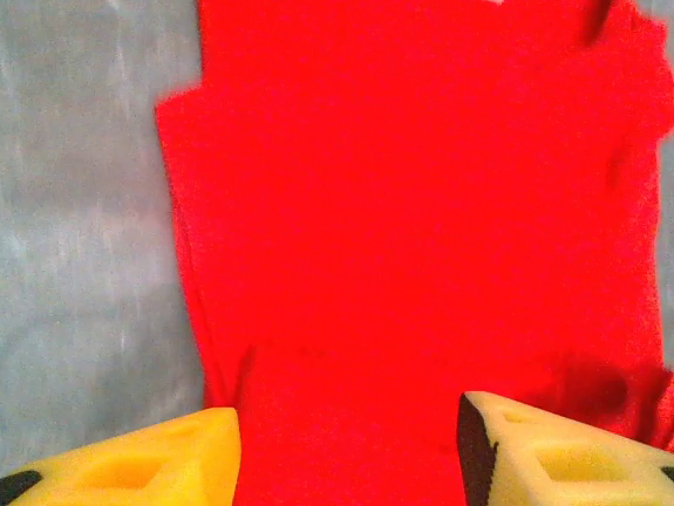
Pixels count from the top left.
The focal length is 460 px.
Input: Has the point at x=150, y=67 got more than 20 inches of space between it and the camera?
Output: No.
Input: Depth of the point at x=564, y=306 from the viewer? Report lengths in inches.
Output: 9.5
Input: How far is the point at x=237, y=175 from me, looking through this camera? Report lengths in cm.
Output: 19.3
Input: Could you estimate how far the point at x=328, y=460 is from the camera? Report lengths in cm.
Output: 18.8
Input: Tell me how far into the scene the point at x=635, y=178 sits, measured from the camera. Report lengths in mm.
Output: 263
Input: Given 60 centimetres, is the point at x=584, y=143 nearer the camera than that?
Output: Yes.
